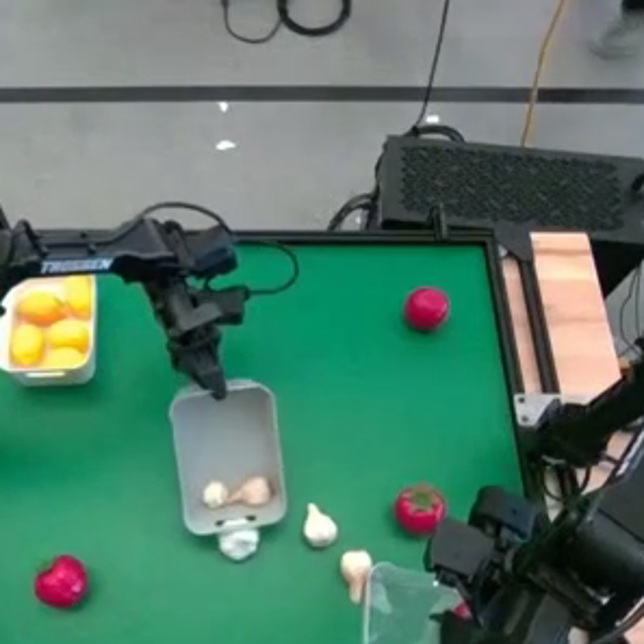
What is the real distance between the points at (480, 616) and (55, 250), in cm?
58.2
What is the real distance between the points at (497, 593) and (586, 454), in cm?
30.7
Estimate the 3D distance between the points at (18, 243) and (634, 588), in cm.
65.1
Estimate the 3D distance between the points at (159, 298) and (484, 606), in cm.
51.7
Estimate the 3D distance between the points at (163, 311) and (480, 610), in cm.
50.2
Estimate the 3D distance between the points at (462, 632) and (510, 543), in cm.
9.6
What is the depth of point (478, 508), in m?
0.725
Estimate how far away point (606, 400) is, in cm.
79.2
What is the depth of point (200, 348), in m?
0.884
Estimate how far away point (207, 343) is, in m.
0.881
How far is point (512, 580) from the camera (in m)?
0.629
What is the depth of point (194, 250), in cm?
90.5
